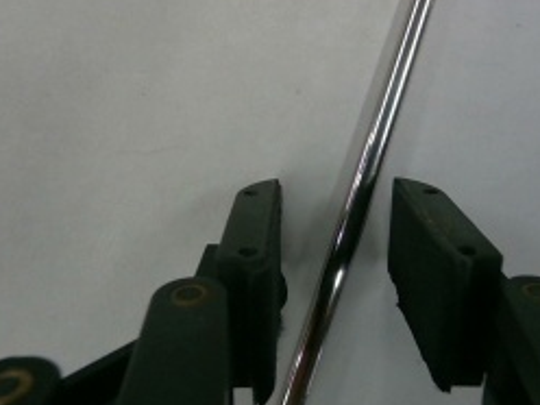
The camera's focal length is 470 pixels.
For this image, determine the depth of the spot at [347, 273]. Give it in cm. Somewhere near 11.5 cm.
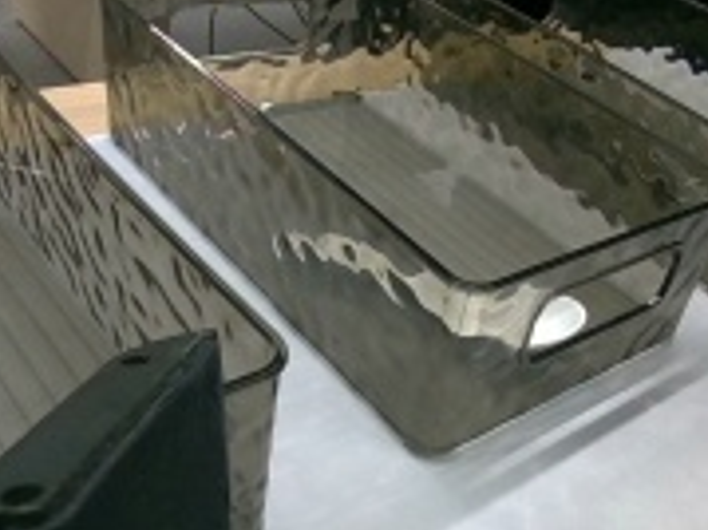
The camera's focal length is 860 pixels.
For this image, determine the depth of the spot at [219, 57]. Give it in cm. Somewhere near 46.6 cm.
